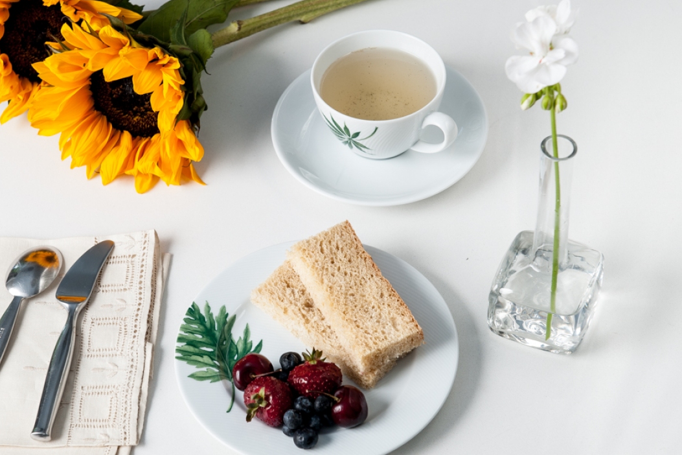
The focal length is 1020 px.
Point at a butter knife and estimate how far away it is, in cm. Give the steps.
Location: (65, 342)
Endpoints: (37, 439), (94, 245)
Size in pixels = √((94 - 37)² + (439 - 245)²) = 202 px
True size ≈ 13.5 cm
Depth = focal length · true size / size in pixels = 1020 · 13.5 / 202 = 68.2 cm
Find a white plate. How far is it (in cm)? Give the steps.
Location: (375, 174)
Endpoints: (274, 149), (483, 148)
Size in pixels = √((483 - 274)² + (149 - 148)²) = 209 px
True size ≈ 15.2 cm
Depth = focal length · true size / size in pixels = 1020 · 15.2 / 209 = 74.2 cm
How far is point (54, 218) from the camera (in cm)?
75.3
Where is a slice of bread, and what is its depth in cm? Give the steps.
Location: (355, 300)
Endpoints: (313, 236), (395, 361)
Size in pixels = √((395 - 313)² + (361 - 236)²) = 149 px
True size ≈ 9.5 cm
Depth = focal length · true size / size in pixels = 1020 · 9.5 / 149 = 65.0 cm
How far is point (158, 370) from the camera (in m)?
0.67
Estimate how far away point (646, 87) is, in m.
0.78
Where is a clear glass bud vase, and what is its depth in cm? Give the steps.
Location: (546, 269)
Endpoints: (539, 349), (562, 135)
Size in pixels = √((562 - 539)² + (349 - 135)²) = 215 px
True size ≈ 13.5 cm
Depth = focal length · true size / size in pixels = 1020 · 13.5 / 215 = 64.0 cm
